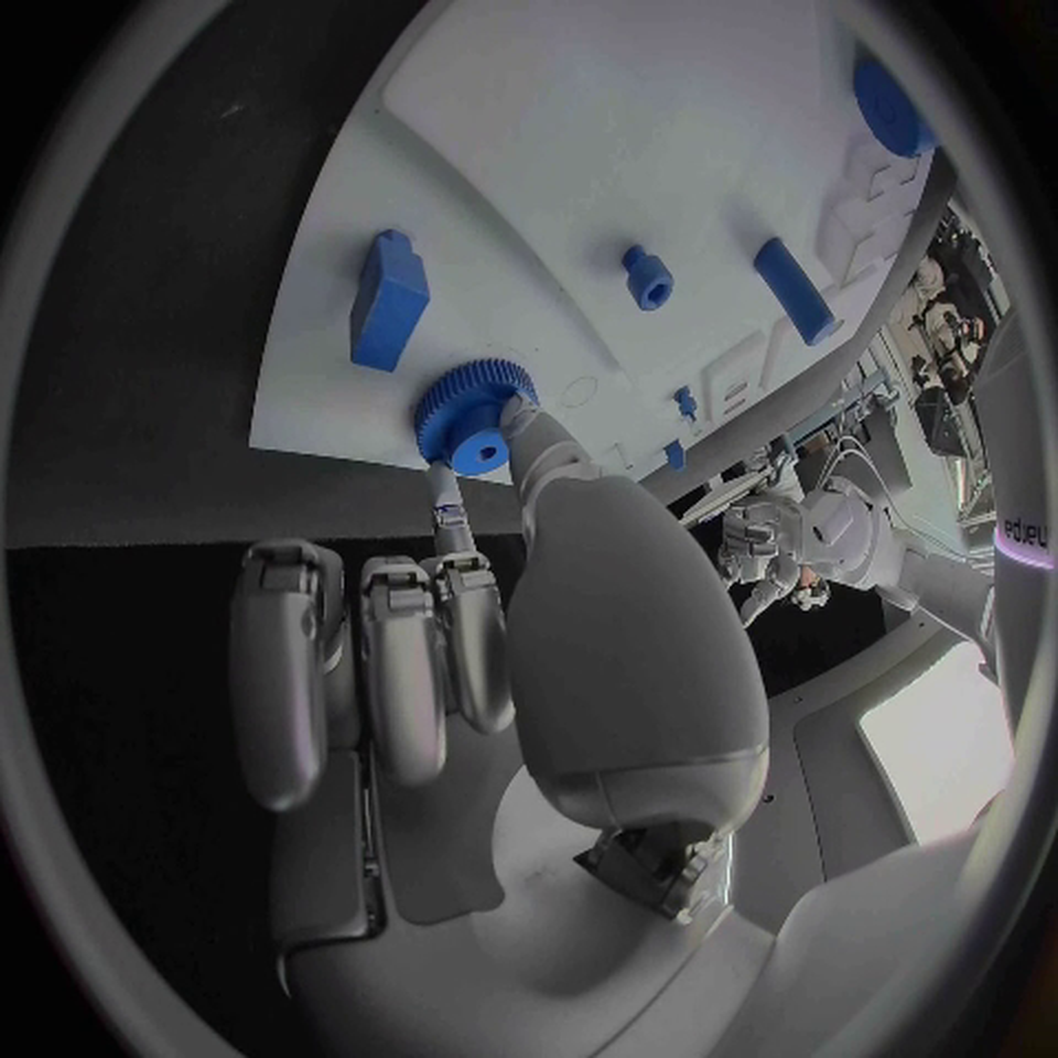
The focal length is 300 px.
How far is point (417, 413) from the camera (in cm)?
12.2
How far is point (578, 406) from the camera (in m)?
0.17
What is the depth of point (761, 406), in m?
0.31
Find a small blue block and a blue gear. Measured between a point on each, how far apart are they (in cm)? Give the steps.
Small blue block: at (391, 298), depth: about 5.3 cm
Blue gear: at (457, 419), depth: about 12.3 cm
Offset in the image plane: about 0.2 cm
Depth offset = 12.3 - 5.3 = 7.0 cm
Total distance = sqrt(offset in the image plane^2 + depth offset^2) = sqrt(0.2^2 + 7.0^2) = 7.0 cm
